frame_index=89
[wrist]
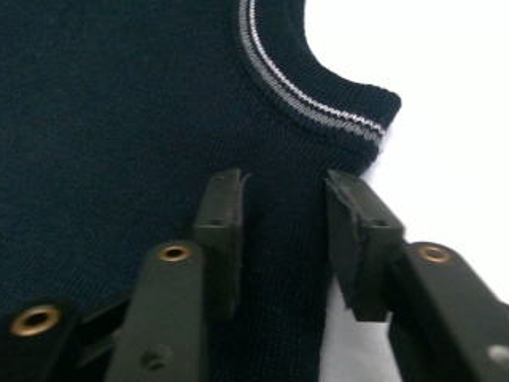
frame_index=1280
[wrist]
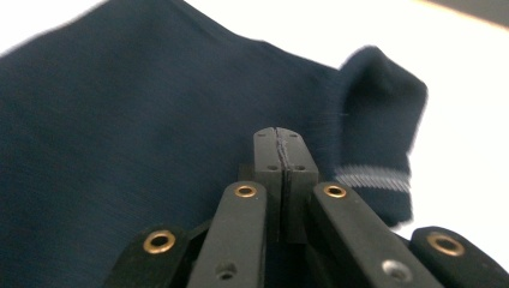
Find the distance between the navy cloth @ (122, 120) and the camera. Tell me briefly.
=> 162 mm, roughly.
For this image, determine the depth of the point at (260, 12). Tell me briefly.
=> About 267 mm from the camera.
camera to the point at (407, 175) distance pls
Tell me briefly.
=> Close to 151 mm.
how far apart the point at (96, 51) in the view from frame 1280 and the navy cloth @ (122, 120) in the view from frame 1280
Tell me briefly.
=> 64 mm or so.
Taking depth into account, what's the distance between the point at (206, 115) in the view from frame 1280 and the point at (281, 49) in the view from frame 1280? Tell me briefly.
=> About 94 mm.
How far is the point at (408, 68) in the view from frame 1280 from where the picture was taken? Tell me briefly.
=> 239 mm.
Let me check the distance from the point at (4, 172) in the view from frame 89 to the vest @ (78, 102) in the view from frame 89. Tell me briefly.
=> ~38 mm
